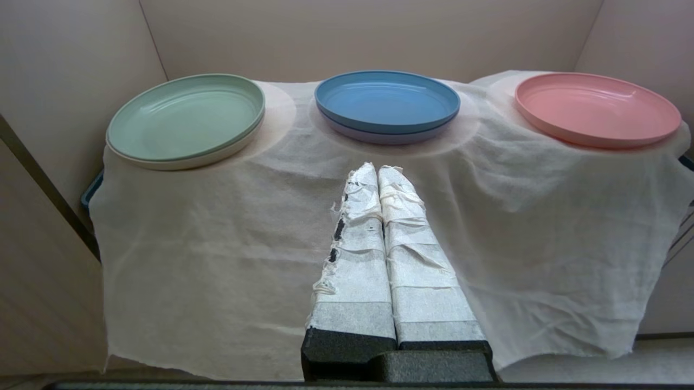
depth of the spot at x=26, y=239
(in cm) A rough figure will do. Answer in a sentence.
From the viewpoint of this photo, the spot at x=26, y=239 is 42 cm away.

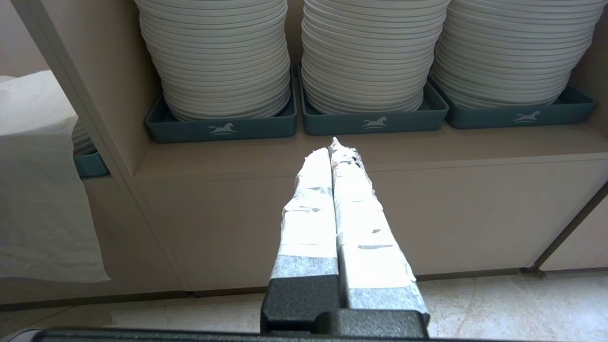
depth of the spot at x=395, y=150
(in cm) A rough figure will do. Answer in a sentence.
From the viewpoint of this photo, the spot at x=395, y=150 is 50 cm away.

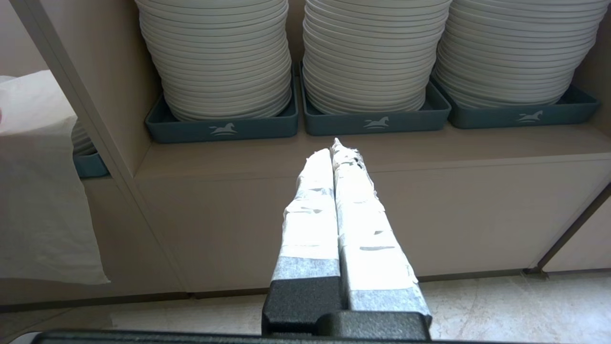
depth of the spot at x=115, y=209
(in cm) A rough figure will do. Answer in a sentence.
From the viewpoint of this photo, the spot at x=115, y=209 is 50 cm away.

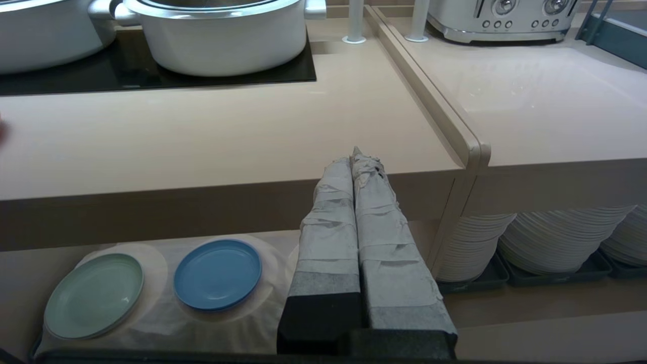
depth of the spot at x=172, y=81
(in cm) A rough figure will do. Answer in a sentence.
From the viewpoint of this photo, the spot at x=172, y=81 is 58 cm away.

